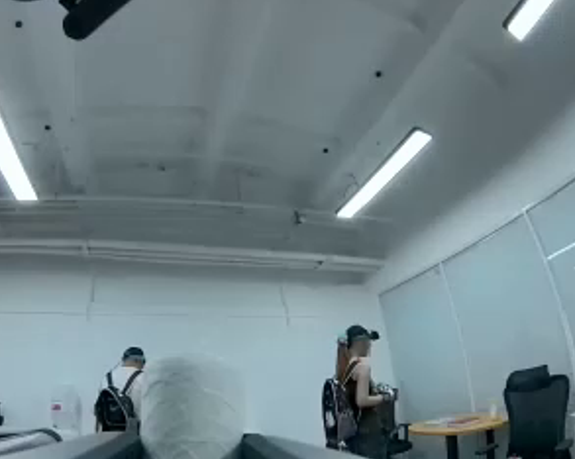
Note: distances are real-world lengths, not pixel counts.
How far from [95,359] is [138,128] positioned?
2.310 metres

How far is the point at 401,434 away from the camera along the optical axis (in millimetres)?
2981

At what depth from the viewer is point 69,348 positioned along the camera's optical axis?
2.167m

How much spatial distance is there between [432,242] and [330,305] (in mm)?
1404

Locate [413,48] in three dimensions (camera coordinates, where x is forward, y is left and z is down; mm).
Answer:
(2327, -1064, -1456)

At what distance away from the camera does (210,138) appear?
9.394 feet

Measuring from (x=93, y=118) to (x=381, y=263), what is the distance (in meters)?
3.559

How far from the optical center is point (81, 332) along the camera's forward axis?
2300 millimetres

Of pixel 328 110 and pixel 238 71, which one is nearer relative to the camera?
pixel 238 71

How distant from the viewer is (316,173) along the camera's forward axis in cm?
363.9

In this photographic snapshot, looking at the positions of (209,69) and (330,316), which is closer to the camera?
(209,69)

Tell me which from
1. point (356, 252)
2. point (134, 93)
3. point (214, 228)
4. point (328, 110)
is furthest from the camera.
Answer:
point (356, 252)

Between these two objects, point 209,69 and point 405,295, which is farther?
point 405,295

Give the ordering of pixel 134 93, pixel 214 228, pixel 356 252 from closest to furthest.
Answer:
pixel 134 93
pixel 214 228
pixel 356 252

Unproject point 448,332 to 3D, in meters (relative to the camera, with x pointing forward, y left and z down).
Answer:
(2.914, -1.689, 0.966)

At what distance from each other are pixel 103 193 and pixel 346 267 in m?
3.076

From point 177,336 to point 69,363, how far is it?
114.9 cm

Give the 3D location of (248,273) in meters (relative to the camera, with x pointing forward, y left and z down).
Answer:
(3.513, 0.455, 0.522)

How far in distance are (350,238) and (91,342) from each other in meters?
3.545

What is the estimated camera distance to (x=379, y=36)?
7.606ft

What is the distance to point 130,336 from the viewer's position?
2.516 metres

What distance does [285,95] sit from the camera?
8.740ft

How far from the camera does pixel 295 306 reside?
3552mm
